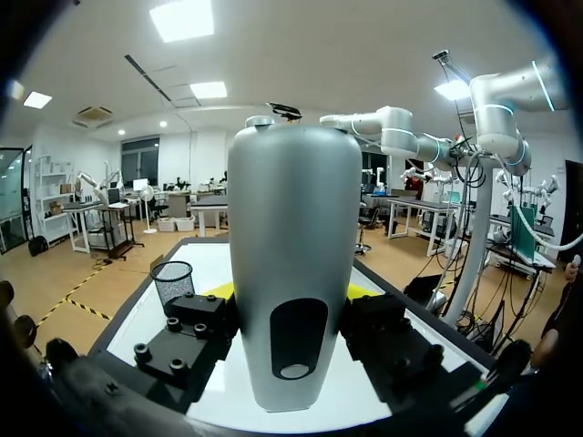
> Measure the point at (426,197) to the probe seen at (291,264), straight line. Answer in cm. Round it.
639 cm
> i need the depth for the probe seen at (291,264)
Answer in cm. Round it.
7 cm
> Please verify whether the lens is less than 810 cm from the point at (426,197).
yes
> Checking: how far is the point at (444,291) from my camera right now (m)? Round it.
1.39 m
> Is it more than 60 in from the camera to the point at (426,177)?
yes
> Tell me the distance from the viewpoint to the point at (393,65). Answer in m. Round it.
1.73 m
